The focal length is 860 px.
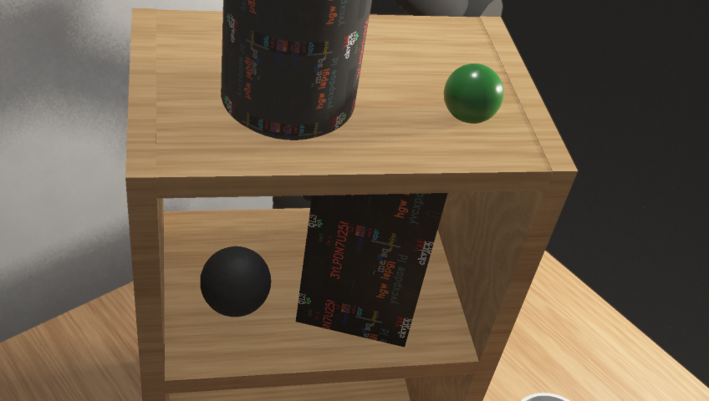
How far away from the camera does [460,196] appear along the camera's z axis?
741mm

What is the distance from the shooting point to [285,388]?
2.980 ft

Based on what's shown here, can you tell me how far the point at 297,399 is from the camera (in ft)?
2.952

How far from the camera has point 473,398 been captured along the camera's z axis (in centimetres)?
74.2

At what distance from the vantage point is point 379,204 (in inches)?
23.70

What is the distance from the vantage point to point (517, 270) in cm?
62.5

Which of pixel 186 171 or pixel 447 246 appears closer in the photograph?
pixel 186 171

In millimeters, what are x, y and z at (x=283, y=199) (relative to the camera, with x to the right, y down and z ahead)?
(-80, -1, 972)

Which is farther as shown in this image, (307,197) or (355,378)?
(307,197)

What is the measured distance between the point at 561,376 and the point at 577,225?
4.583 feet

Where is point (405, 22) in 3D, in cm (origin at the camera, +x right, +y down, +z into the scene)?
(4.0, -13.7, 66.5)

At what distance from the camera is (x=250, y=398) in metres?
0.893

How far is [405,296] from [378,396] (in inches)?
11.30

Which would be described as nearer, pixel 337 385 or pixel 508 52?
pixel 508 52

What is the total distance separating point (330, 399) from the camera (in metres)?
0.905

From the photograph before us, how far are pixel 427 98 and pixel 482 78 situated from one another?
0.173ft

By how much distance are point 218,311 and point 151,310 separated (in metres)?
0.096
